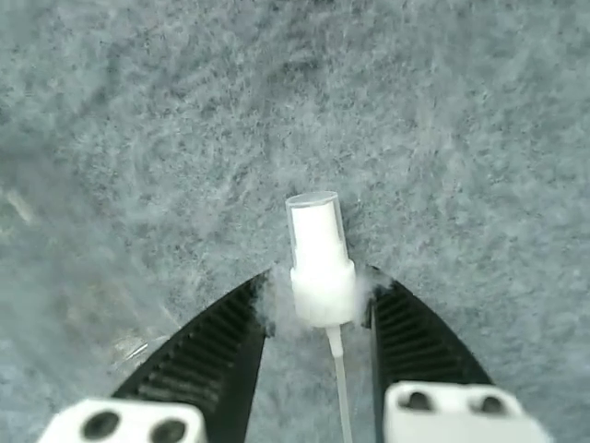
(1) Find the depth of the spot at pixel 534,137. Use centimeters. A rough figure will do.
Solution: Roughly 14 centimetres.
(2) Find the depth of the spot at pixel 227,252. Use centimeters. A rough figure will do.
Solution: Roughly 16 centimetres.
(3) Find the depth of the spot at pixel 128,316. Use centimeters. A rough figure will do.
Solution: Roughly 17 centimetres.
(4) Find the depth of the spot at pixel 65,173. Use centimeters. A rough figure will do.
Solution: Roughly 15 centimetres.
